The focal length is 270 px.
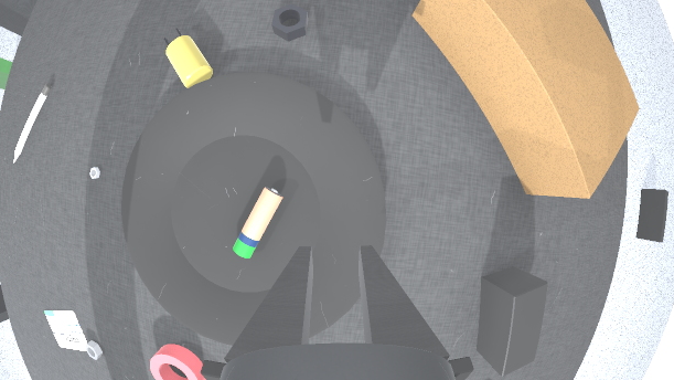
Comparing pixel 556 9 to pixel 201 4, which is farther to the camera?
pixel 201 4

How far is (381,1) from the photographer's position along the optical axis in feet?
0.628

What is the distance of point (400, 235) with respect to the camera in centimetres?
19.8

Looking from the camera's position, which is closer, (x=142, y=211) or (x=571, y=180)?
(x=571, y=180)

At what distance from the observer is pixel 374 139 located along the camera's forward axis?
194 mm

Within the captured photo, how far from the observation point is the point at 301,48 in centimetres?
18.9

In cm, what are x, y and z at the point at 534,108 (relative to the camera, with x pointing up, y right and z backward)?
(5.5, 13.3, -14.3)

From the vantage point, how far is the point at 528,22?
0.123m

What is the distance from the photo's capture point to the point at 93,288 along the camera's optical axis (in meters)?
0.181

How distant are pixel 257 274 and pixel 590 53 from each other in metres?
0.319

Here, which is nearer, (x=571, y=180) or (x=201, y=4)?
(x=571, y=180)

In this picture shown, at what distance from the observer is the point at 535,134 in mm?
155

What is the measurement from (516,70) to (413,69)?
0.083 m

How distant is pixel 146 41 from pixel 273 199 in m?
0.196

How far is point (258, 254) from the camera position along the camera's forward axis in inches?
7.38

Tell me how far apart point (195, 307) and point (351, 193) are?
149mm

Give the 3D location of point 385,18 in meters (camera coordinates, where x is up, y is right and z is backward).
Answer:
(0.143, 0.041, -0.192)
